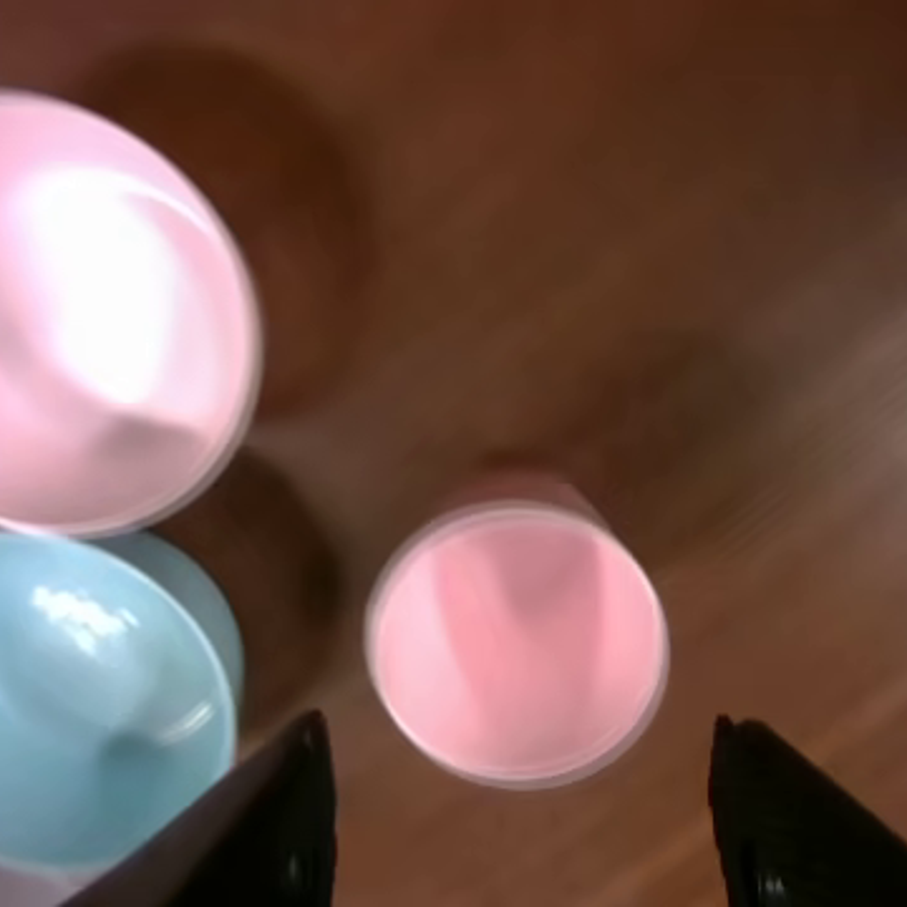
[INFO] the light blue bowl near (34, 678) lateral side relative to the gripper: Left.
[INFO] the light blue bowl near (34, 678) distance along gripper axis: 16.2 centimetres.
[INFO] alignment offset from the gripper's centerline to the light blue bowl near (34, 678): Left by 18.8 centimetres / down by 12.8 centimetres.
